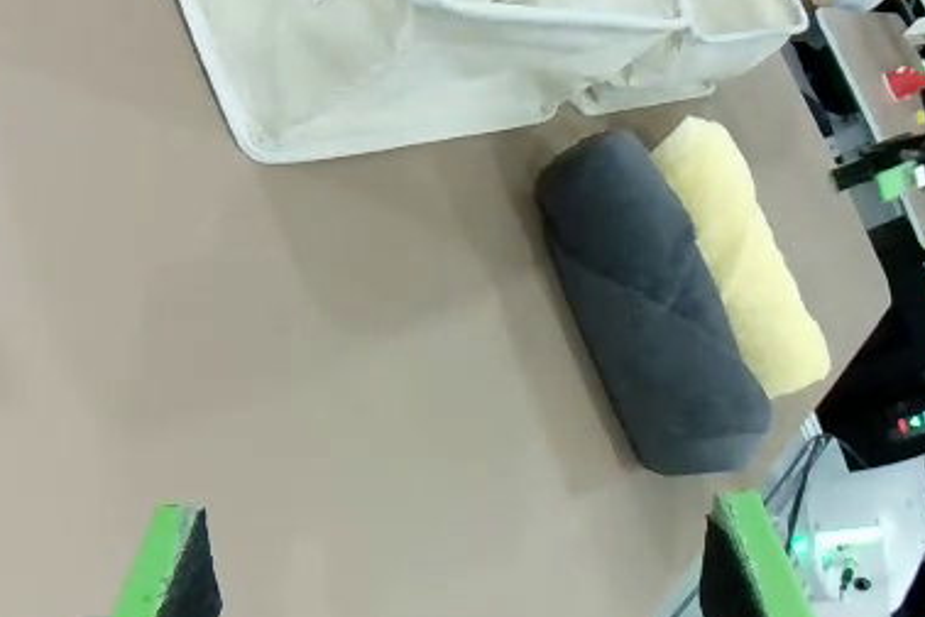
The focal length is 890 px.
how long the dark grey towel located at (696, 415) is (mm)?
215 millimetres, roughly.

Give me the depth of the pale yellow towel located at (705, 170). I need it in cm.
The depth is 64.1 centimetres.

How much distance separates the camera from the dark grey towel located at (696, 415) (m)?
0.502 metres from the camera.

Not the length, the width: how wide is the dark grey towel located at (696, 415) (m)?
Approximately 0.087 metres.

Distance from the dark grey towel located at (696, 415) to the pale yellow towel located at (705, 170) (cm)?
It's about 21.7 centimetres.

